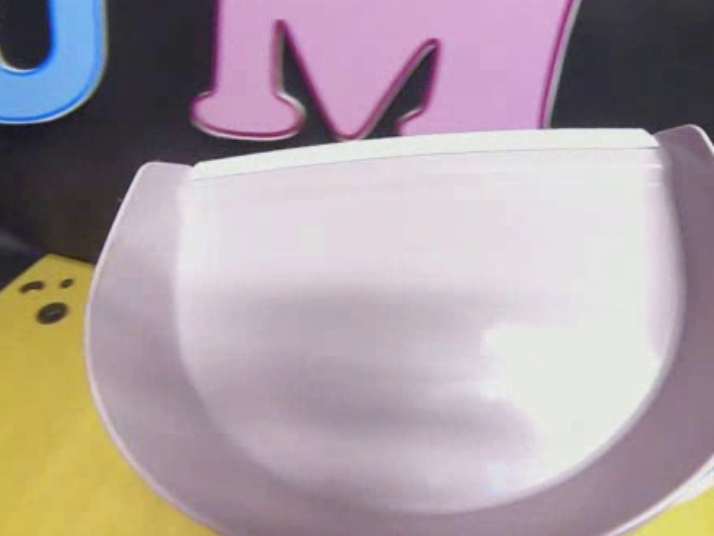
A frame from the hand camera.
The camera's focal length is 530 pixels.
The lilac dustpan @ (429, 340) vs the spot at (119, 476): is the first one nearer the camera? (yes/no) Yes.
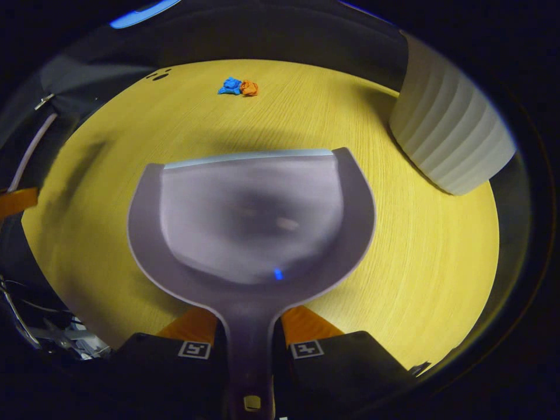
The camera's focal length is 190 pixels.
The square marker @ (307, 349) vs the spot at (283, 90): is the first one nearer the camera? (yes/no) Yes.
